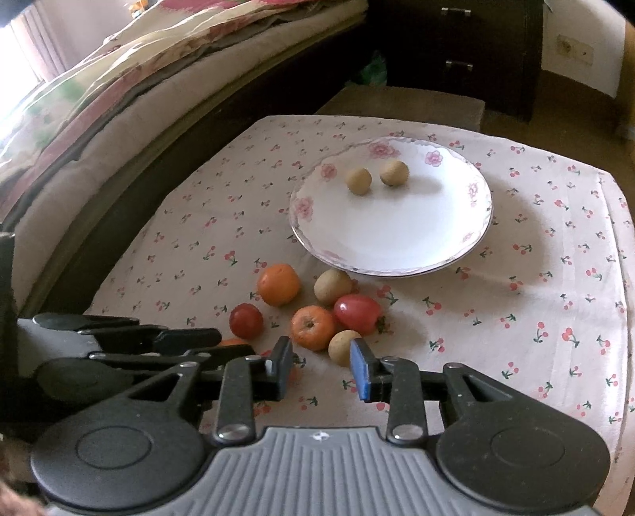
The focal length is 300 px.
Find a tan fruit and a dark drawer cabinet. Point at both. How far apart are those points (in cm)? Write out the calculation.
Tan fruit: at (341, 345), depth: about 19.7 cm
Dark drawer cabinet: at (456, 47), depth: about 66.2 cm
Gap across the image: about 88.9 cm
Depth gap = 66.2 - 19.7 = 46.5 cm
Total distance = sqrt(gap across the image^2 + depth gap^2) = sqrt(88.9^2 + 46.5^2) = 100.3 cm
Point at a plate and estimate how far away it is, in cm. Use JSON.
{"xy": [397, 237], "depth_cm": 25.6}
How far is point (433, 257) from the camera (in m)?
0.228
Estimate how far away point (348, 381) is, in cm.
20.4
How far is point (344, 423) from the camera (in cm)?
18.7
